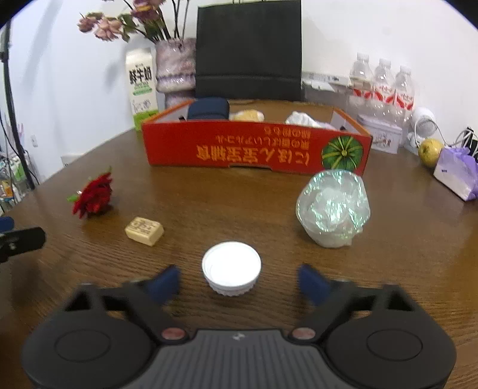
Counting the white ribbed cap @ (231,271) and the small tan block @ (144,231), how many lie further right in the image than the small tan block @ (144,231): one or none?
[a] none [b] one
Answer: b
Which side of the white ribbed cap @ (231,271), right or left from the camera's view, can a gripper come in from sideways with no risk of bumping the small tan block @ (144,231)?
[a] left [b] right
Answer: b
